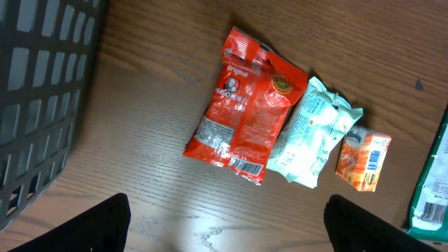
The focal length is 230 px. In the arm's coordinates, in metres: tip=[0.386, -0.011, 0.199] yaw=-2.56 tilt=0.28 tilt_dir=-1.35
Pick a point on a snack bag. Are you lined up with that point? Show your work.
Snack bag: pixel (262, 83)
Where the gripper would land: (209, 126)
Offset right in the image ≈ 0.060 m
Offset up in the image ≈ 0.049 m
Image right, in the arm's axes = (cos(yaw), sin(yaw)) = (cos(-2.56), sin(-2.56)) = (-0.836, -0.549)
Image up, in the arm's axes = (-sin(yaw), cos(yaw)) = (0.549, -0.836)
Move = offset right × image right + offset up × image up = 0.060 × (-0.836, -0.549) + 0.049 × (0.549, -0.836) = (-0.023, -0.074) m
Goal = tip + move = (0.386, -0.011) + (-0.023, -0.074) = (0.363, -0.085) m
Length of the move = √((-0.023)² + (-0.074)²) = 0.077 m
Lined up (within 0.02 m)? 0.077 ≥ 0.02, so no
